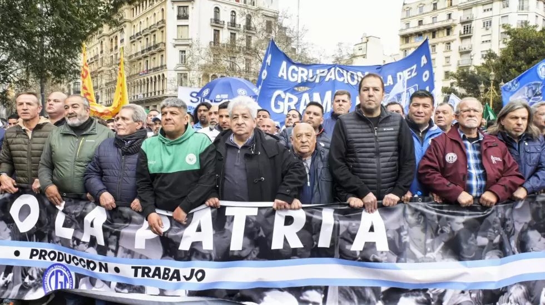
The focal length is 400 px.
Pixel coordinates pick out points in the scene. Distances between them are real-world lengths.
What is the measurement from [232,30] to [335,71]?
57178 millimetres

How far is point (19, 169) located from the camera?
418cm

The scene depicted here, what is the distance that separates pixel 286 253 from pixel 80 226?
1957 millimetres

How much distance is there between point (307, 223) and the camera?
3.43 m

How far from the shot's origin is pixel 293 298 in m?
3.29

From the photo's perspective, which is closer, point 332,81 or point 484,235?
point 484,235

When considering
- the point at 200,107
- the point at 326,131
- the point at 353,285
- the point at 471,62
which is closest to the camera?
the point at 353,285

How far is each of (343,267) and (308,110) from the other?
2212 mm

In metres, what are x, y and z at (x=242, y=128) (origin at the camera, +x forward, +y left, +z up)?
(3.45, 0.26, 0.21)

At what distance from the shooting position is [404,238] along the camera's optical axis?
340 centimetres

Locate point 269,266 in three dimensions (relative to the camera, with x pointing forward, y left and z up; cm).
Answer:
(336, 2, -96)

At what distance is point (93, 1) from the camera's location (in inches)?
465

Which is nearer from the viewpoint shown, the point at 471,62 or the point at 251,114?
the point at 251,114

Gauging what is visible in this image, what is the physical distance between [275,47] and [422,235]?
5183mm

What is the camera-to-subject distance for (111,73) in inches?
1823

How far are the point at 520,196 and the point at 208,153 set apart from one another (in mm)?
2705

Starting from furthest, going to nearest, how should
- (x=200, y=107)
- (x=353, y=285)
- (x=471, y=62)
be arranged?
(x=471, y=62) → (x=200, y=107) → (x=353, y=285)

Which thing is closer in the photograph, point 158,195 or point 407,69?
point 158,195

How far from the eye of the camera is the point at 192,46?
136 feet

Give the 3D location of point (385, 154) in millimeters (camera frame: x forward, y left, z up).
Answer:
(3436, -965, -14)

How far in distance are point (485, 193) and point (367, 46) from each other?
214 ft

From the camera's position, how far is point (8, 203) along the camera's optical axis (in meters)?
3.97

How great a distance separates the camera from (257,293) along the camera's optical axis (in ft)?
10.9
